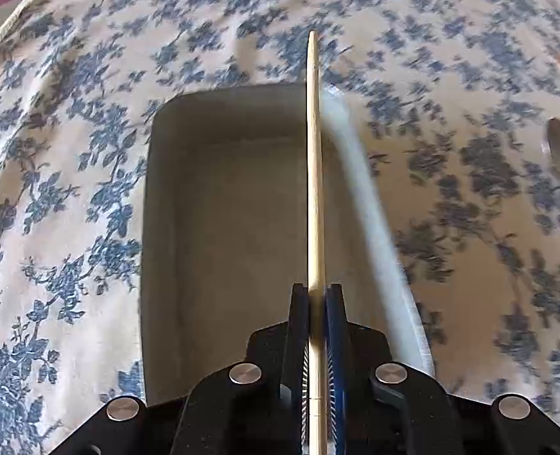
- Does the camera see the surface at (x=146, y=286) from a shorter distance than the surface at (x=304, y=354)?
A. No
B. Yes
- A
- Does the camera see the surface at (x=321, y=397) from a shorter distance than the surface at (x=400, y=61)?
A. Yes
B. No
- A
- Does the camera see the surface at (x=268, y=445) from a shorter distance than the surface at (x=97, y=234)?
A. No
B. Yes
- B
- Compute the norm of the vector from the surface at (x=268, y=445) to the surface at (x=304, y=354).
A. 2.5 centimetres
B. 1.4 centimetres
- A
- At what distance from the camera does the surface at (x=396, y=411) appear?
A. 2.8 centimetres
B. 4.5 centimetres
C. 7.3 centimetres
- C
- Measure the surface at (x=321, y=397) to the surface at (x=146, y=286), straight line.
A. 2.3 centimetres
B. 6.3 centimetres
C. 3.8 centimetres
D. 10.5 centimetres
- D
